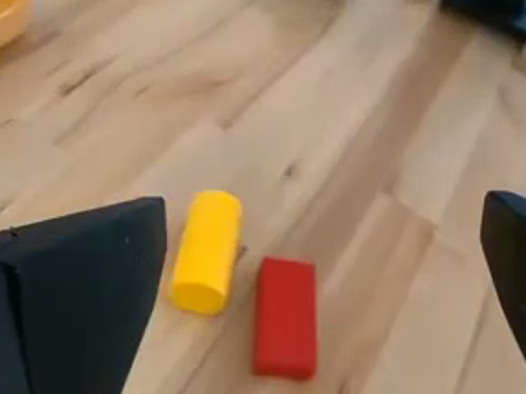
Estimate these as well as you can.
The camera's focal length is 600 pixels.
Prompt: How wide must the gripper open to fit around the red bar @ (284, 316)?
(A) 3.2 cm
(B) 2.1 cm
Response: A

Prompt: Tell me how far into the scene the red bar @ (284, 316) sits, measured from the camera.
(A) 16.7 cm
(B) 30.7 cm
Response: B

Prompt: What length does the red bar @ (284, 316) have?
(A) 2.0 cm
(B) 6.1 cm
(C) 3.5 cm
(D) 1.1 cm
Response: B

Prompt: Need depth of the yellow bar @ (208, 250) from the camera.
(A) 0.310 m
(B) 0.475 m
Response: A

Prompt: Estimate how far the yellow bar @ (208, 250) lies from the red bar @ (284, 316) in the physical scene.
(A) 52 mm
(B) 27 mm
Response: A

